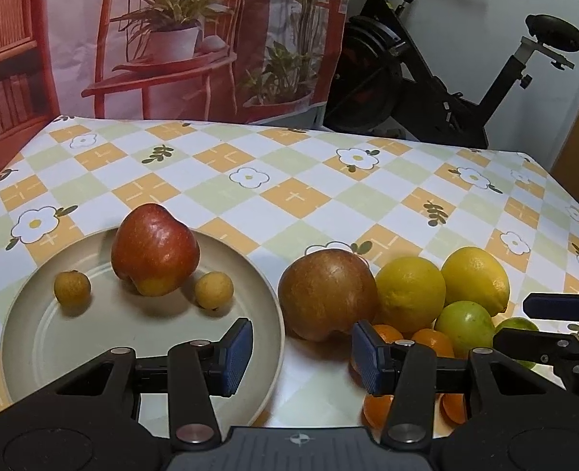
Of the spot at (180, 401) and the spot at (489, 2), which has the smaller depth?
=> the spot at (180, 401)
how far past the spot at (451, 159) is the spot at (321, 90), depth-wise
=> 819 mm
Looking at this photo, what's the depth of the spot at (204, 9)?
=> 753 mm
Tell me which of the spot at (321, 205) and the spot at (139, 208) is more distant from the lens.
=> the spot at (321, 205)
